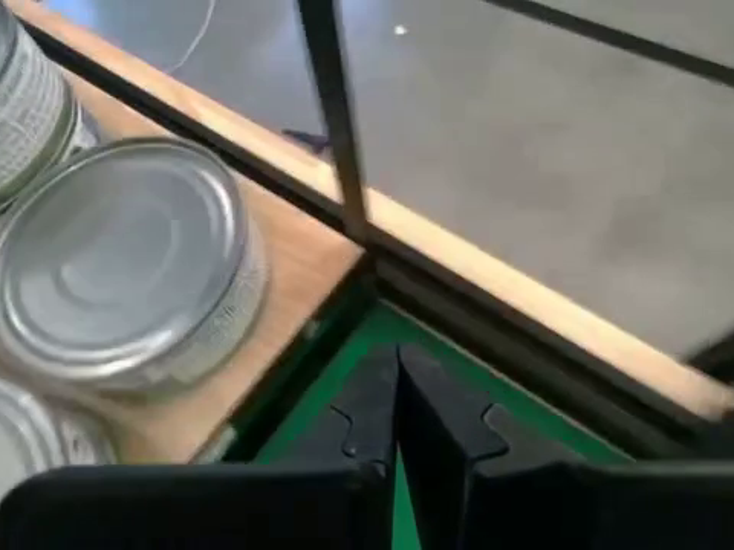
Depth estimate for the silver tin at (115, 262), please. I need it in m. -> 0.151
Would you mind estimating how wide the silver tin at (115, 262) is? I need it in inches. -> 3.3
